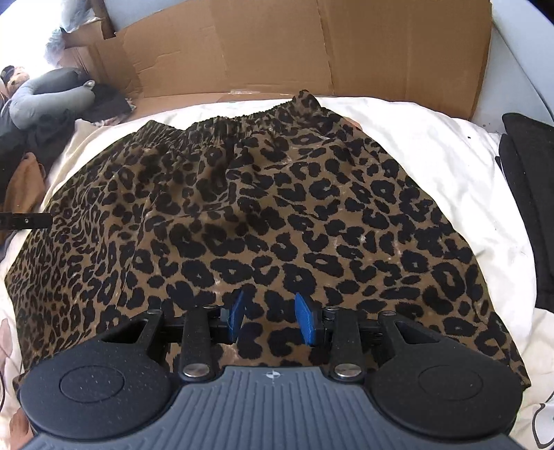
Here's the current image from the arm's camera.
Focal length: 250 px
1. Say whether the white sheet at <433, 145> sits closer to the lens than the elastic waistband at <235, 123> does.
Yes
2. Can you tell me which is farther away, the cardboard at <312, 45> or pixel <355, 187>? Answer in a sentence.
That's the cardboard at <312, 45>.
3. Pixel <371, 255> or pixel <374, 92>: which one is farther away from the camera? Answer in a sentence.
Pixel <374, 92> lies farther out.
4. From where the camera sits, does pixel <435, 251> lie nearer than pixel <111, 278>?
Yes
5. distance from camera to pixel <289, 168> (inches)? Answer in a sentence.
I'd estimate 10.1 inches.
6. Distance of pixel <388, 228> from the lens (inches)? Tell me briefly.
Estimated at 8.2 inches.
